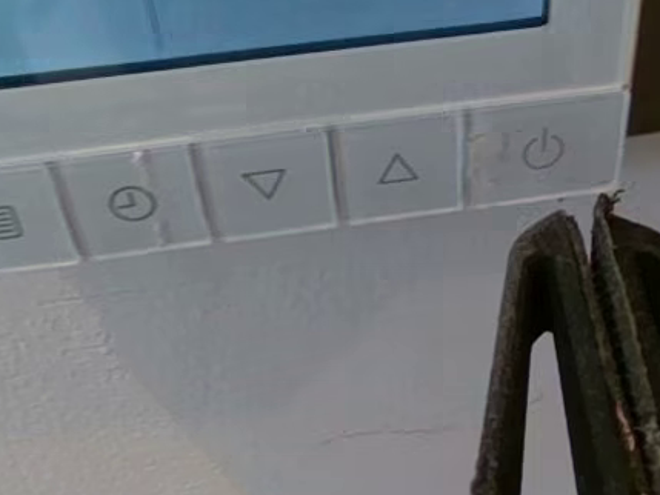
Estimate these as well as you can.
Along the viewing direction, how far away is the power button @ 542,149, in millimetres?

Approximately 123 millimetres.

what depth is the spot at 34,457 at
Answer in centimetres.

About 17.2 centimetres.

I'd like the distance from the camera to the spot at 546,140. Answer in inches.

About 4.8 inches.

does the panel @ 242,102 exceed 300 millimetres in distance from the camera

No.

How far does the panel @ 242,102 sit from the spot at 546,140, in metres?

I get 0.037 metres.

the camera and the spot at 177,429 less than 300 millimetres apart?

Yes.

